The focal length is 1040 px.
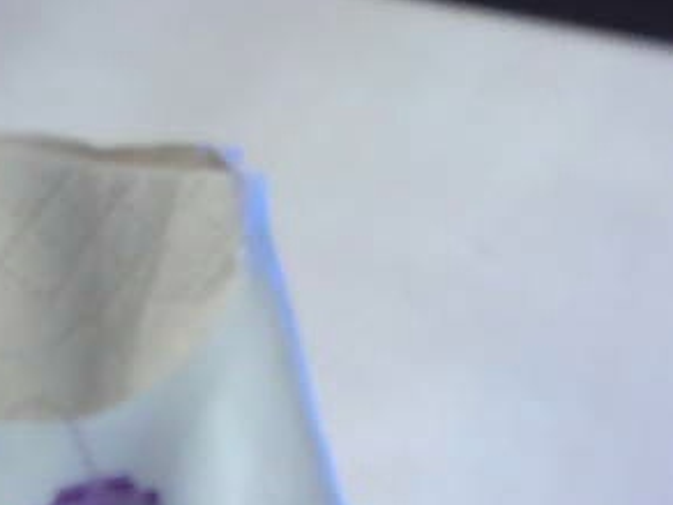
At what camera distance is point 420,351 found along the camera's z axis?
0.23 metres

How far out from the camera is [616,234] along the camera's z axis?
0.784ft

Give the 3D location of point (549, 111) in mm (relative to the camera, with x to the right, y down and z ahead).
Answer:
(53, -35, 266)

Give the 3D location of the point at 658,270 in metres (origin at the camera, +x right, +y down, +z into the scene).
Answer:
(0.069, 0.004, 0.231)

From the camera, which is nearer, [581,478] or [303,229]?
[581,478]

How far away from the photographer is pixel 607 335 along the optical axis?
0.728 feet

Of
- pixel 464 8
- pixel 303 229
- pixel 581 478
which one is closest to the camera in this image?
pixel 581 478

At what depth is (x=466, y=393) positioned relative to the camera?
0.712 feet

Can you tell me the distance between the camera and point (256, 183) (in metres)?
0.26

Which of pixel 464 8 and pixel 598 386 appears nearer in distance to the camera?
pixel 598 386

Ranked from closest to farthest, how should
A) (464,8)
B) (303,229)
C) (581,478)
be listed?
(581,478) < (303,229) < (464,8)

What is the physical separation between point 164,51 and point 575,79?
0.12 meters

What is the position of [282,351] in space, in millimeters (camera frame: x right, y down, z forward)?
(-12, 21, 221)

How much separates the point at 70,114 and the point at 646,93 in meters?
0.15

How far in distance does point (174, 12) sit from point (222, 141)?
0.06 meters

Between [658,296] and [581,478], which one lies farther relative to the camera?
[658,296]

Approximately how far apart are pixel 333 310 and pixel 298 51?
0.09 meters

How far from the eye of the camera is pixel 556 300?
0.23m

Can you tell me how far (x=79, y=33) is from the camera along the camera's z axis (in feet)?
1.02

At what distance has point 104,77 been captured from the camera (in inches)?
11.69

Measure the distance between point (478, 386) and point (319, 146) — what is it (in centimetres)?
8.2

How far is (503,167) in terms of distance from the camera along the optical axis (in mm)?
256

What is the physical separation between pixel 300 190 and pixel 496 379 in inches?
2.84
